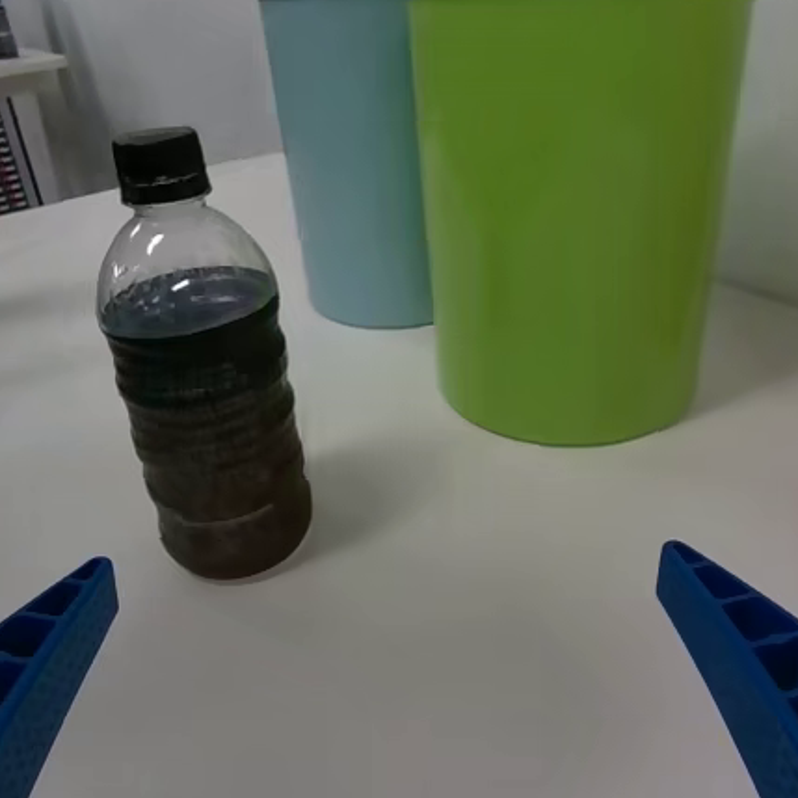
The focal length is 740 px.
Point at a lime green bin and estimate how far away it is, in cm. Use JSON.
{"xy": [575, 166], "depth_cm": 31.8}
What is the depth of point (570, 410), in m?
0.377
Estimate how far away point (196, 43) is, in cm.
120.0
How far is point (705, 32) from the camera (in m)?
0.295
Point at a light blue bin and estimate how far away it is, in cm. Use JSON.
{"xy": [343, 71], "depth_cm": 44.0}
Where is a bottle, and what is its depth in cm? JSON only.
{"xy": [190, 319], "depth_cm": 25.8}
